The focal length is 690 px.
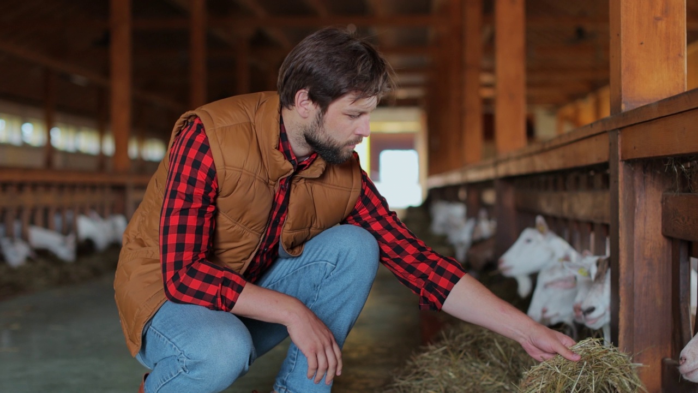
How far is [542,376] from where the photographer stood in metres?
1.51

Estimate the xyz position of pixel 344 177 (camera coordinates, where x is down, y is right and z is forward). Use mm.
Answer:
(-51, -11, 1873)

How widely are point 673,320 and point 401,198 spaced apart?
1007 inches

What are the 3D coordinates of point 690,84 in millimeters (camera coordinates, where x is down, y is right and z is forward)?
(-2103, 6410, 12875)

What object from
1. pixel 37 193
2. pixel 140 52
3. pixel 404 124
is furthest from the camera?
pixel 404 124

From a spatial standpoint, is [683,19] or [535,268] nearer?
[683,19]

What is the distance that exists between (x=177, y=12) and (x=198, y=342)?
428 inches

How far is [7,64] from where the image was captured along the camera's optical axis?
520 inches

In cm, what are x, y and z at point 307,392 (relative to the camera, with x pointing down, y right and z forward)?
(50, -11, 177)

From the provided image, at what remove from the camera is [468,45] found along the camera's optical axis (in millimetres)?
6445

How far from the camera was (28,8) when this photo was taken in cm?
1080

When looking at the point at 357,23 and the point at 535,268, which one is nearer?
the point at 535,268

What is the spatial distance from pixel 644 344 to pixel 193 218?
1.23 metres

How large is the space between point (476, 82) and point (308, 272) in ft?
16.0

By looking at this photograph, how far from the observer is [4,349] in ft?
9.52

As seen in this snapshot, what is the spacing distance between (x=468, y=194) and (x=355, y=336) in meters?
2.98

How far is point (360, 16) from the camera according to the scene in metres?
9.80

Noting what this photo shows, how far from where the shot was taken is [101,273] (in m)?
5.42

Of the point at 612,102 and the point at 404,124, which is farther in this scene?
the point at 404,124

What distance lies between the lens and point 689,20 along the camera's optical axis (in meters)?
9.99

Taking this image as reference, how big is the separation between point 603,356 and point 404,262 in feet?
1.86

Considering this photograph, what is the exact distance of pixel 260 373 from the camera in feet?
8.20

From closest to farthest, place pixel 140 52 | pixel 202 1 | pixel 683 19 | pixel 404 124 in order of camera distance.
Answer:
1. pixel 683 19
2. pixel 202 1
3. pixel 140 52
4. pixel 404 124
